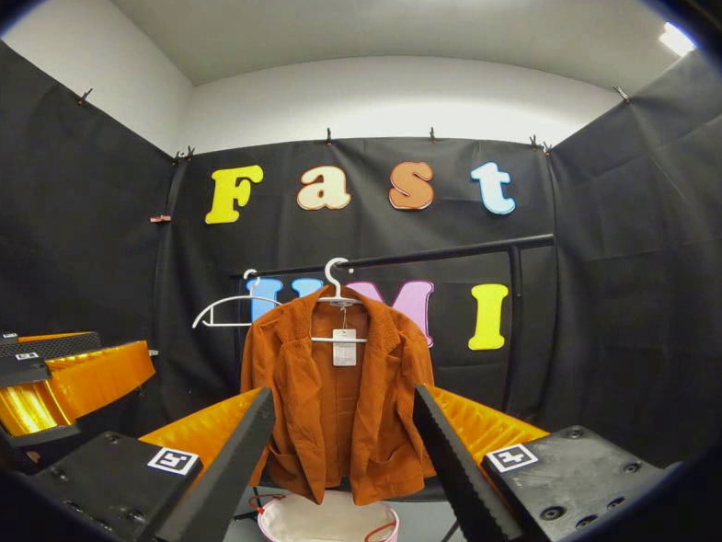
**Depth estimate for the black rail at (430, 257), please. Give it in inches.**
~18.7 in

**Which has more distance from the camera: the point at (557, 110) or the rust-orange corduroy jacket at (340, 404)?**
The point at (557, 110)

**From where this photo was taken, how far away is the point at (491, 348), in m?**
~1.071 m

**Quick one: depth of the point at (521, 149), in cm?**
~123.1 cm

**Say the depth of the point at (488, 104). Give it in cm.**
~158.6 cm

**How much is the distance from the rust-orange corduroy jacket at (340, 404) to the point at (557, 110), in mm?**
~2531 mm

